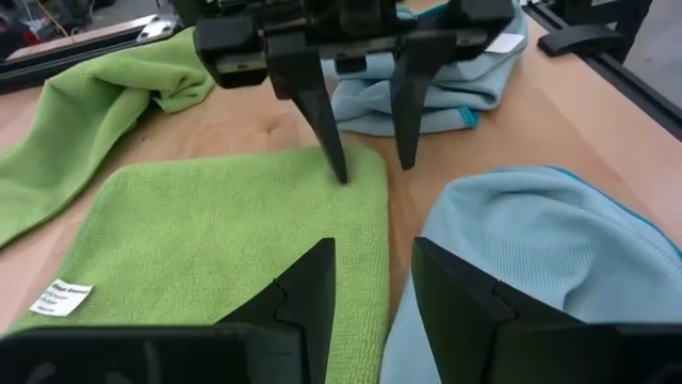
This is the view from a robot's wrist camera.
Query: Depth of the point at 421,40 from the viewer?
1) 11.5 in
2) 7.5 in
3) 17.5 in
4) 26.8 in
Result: 2)
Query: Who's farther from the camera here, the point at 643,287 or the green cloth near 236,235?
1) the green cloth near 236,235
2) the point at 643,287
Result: 1)
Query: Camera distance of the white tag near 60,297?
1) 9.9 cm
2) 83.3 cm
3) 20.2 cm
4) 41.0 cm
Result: 3)
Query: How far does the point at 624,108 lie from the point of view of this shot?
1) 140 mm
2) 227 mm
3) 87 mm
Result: 2)
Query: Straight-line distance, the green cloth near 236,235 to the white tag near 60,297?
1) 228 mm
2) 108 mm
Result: 2)
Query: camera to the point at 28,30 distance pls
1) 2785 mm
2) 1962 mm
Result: 1)
